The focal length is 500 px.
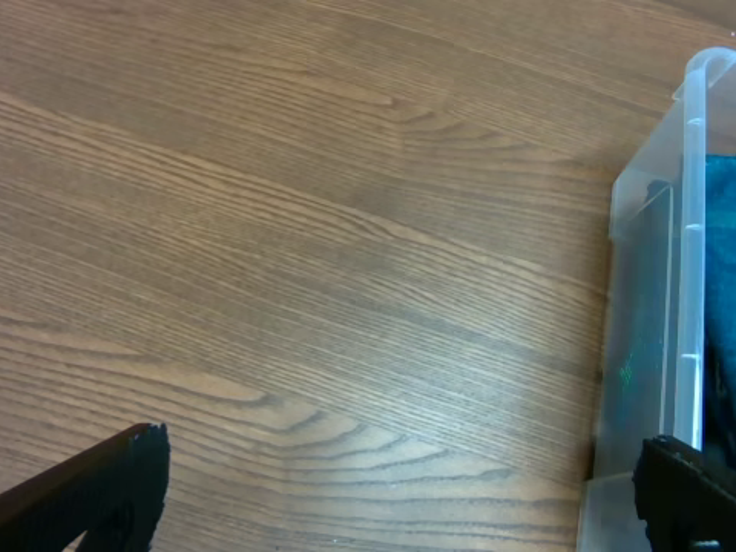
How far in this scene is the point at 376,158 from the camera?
0.436 m

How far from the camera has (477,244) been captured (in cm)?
41.3

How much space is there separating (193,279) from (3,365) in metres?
0.134

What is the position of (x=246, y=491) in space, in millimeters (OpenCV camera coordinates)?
(-80, 143, 337)

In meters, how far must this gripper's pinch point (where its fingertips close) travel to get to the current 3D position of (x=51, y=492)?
0.055

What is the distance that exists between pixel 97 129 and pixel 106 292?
0.145 metres

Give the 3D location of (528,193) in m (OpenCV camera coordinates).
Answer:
(0.143, -0.073, 0.435)

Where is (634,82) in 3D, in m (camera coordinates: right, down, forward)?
(0.276, -0.202, 0.494)

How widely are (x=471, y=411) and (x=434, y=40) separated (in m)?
0.359

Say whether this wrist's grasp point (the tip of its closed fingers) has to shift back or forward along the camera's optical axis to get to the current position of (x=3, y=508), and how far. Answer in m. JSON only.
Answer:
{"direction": "back", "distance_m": 0.031}

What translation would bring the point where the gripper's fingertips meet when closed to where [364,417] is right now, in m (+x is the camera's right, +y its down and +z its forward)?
(-0.009, 0.068, 0.263)

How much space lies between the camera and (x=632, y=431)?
308 mm

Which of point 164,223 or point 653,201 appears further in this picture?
point 164,223

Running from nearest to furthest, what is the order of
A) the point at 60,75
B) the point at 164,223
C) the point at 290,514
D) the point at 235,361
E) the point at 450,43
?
the point at 290,514 < the point at 235,361 < the point at 164,223 < the point at 60,75 < the point at 450,43

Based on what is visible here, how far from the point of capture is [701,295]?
0.259m

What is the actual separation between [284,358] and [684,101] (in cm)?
33.1

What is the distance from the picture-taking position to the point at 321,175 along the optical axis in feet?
1.399

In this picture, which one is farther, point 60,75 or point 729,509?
point 60,75

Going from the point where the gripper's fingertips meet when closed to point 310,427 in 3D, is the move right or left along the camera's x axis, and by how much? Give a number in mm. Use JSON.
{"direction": "left", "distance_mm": 46}

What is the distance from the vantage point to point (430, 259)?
405mm

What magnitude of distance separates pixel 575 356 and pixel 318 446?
21.0 cm

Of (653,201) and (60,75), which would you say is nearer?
(653,201)

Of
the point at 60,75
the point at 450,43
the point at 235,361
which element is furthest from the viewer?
the point at 450,43

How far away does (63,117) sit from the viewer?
0.429m

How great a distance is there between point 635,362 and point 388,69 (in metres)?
0.337

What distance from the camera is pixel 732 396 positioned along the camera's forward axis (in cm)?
26.0

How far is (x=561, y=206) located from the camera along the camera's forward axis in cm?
43.4
